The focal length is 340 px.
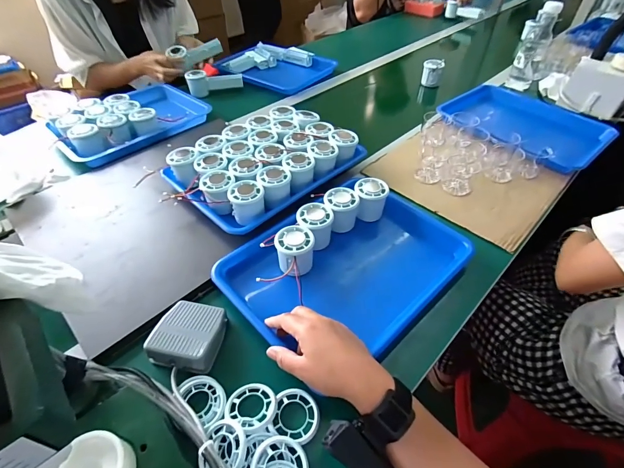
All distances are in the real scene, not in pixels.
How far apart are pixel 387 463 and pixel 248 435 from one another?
14.0 centimetres

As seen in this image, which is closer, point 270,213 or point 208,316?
point 208,316

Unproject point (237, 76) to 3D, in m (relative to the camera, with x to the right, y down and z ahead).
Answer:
(-0.222, -0.467, 0.996)

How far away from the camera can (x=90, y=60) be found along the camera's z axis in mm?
1066

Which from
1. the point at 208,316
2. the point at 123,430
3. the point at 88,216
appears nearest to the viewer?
the point at 123,430

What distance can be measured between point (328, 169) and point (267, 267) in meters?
0.234

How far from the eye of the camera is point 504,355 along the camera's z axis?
70.4cm

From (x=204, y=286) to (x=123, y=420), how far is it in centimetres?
19.1

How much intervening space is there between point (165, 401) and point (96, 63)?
1.122 meters

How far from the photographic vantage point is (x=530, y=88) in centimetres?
99.6

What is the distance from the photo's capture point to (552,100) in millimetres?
929

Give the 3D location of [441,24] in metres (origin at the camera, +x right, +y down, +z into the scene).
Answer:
(0.595, -0.962, 1.544)

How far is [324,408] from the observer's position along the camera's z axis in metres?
0.376

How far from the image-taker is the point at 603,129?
0.792m

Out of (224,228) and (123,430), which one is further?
(224,228)

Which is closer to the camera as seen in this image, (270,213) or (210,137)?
(270,213)

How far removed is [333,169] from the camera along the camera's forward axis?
0.647m

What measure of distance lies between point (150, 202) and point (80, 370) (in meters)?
0.342

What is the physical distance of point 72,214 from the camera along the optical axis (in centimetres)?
59.6

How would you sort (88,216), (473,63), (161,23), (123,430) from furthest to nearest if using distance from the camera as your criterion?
(473,63), (161,23), (88,216), (123,430)

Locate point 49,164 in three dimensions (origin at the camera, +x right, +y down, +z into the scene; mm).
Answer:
(-568, -150, 727)

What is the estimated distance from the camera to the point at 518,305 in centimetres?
74.6

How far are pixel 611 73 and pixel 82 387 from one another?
1184mm
